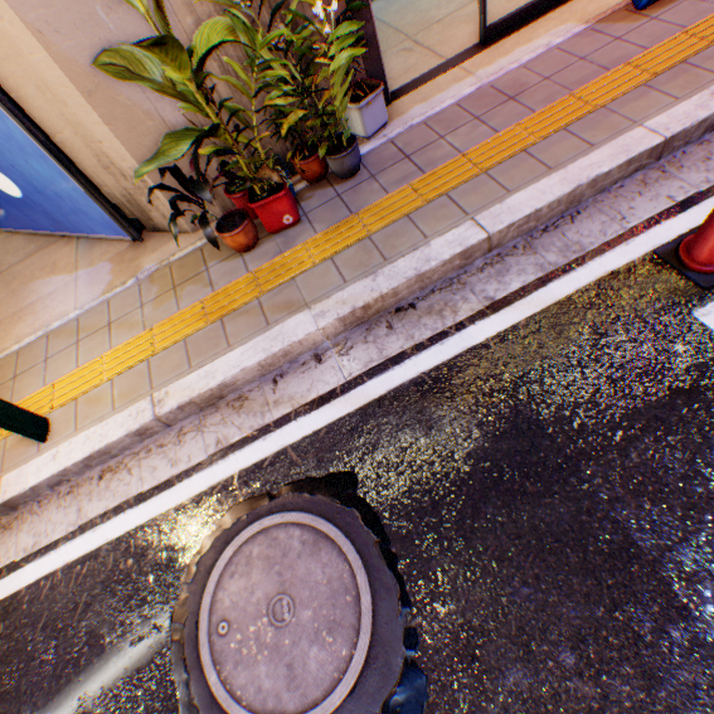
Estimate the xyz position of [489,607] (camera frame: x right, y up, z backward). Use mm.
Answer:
(644, -1226, -1965)

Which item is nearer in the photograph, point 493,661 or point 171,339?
point 493,661

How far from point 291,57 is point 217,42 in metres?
0.86

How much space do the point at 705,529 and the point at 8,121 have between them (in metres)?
5.25

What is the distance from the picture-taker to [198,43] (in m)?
2.65

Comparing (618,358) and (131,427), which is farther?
(131,427)

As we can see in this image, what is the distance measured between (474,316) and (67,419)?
327 centimetres

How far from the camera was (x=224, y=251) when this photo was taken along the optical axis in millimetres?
3725

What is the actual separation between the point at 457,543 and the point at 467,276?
1.83 metres

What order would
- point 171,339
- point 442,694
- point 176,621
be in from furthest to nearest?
point 171,339 → point 176,621 → point 442,694

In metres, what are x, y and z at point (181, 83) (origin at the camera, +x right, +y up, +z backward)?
(-1.21, 1.88, -2.78)

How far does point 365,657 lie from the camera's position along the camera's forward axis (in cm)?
200

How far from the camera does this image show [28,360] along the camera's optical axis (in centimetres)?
375

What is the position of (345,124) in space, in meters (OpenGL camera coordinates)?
(-0.10, 2.03, -3.55)

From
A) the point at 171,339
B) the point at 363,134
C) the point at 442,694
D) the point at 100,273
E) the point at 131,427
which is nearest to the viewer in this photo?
the point at 442,694

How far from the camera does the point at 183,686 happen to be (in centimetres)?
216

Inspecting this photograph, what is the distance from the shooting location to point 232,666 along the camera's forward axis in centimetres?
214

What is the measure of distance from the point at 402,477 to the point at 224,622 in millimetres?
1312

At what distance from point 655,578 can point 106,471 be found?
3.51 m

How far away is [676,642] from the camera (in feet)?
5.66

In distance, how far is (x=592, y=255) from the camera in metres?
2.82

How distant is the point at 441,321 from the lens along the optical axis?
2.88m

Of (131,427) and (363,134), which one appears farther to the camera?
(363,134)
